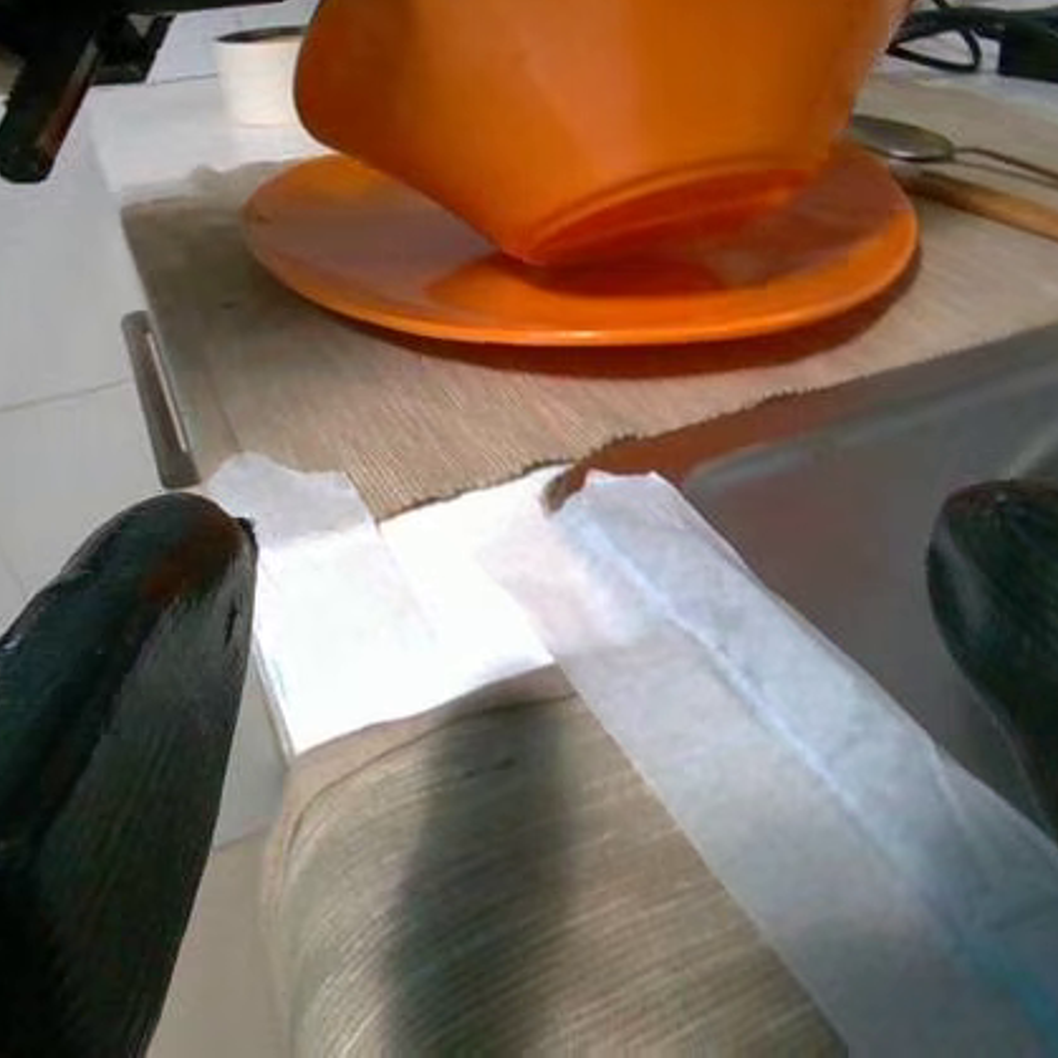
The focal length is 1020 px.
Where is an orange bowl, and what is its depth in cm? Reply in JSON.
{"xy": [607, 49], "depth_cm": 23.0}
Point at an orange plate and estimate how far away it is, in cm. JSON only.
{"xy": [847, 236], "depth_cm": 31.6}
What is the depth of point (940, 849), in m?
0.12
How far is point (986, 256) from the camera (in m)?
0.33
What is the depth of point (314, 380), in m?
0.26
